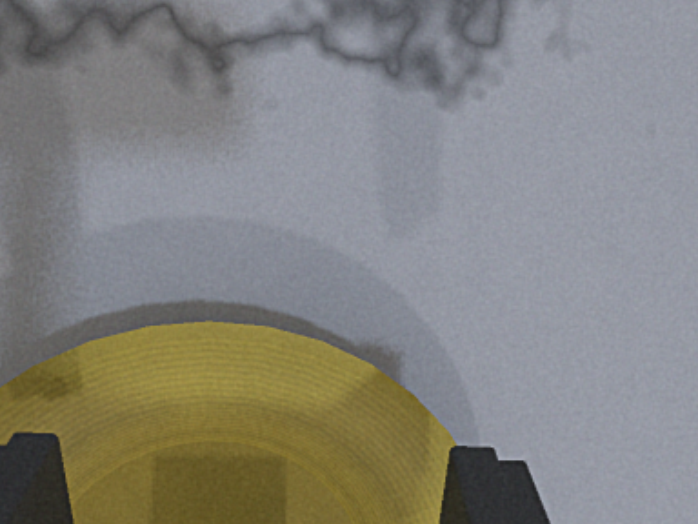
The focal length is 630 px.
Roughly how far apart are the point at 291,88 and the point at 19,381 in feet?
0.283

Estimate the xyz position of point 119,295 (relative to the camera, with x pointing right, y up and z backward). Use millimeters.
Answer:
(-53, -8, -143)

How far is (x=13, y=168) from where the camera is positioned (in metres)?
0.135

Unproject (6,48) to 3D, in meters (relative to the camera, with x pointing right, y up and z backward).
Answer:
(-0.074, 0.046, -0.132)

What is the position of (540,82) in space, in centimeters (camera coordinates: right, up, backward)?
(4.7, 4.4, -15.6)

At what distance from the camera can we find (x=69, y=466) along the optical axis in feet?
0.450

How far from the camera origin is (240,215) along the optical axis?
14.6 cm

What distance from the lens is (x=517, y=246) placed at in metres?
0.160

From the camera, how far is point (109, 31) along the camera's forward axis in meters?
0.136

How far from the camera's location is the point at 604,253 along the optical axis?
6.51 inches

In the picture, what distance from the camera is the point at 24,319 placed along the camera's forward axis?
139 millimetres

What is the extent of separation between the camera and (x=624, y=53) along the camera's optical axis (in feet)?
0.524

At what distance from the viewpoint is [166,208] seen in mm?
143
